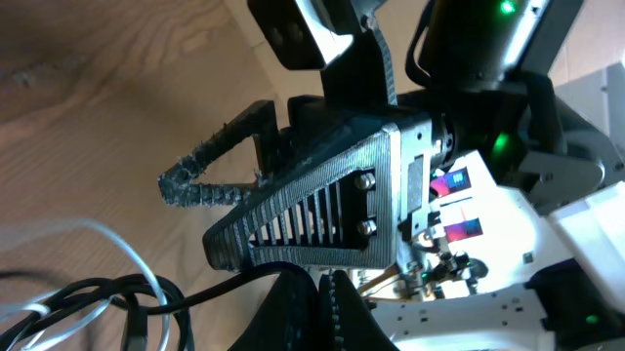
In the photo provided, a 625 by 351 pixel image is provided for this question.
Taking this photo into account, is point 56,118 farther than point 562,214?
Yes

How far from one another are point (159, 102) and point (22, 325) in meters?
0.30

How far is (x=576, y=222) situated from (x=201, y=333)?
0.39 m

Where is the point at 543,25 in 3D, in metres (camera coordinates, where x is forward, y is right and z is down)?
(0.163, 0.119, -0.078)

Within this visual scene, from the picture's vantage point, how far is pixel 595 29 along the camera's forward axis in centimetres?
69.3

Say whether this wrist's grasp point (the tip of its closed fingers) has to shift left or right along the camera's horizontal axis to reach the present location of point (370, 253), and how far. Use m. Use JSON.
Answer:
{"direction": "right", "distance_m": 0.024}

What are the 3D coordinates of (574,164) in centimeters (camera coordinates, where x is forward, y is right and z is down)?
(18.0, 14.9, -0.7)

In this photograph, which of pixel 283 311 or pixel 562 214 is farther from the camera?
pixel 562 214

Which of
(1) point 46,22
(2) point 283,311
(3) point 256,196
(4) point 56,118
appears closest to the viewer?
(2) point 283,311

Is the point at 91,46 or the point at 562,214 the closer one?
the point at 562,214

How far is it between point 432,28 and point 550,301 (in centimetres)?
33.4

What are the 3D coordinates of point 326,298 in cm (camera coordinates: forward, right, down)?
(7.9, 0.3, 3.0)

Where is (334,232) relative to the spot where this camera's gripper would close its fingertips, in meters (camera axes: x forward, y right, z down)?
(0.034, 0.009, -0.011)

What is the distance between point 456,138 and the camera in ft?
0.63

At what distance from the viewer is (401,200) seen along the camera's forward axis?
0.13m

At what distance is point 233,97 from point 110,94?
27.7 cm

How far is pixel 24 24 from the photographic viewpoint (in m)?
0.30

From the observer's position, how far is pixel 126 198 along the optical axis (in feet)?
1.13

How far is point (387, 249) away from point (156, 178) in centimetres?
34.5

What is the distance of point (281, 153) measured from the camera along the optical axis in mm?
197

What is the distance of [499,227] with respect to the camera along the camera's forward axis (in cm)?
299.3

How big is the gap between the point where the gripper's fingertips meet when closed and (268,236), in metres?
0.03

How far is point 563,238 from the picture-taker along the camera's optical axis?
242 mm

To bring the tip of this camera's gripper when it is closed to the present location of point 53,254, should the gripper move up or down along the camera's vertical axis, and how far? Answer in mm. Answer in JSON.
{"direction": "down", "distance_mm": 33}

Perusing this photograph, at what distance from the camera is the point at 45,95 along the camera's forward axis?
301 millimetres

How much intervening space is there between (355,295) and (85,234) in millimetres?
313

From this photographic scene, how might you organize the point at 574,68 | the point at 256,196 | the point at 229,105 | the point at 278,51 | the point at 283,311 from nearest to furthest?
the point at 283,311
the point at 256,196
the point at 278,51
the point at 229,105
the point at 574,68
